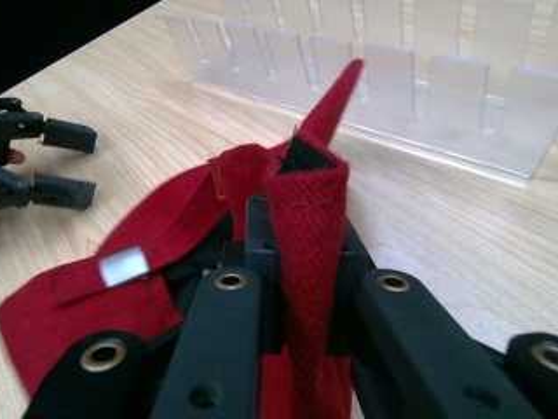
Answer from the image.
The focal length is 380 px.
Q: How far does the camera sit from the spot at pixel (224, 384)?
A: Around 49 millimetres.
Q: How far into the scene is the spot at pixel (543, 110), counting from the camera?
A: 191 millimetres from the camera.
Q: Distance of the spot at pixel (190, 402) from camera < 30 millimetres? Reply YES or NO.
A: NO.
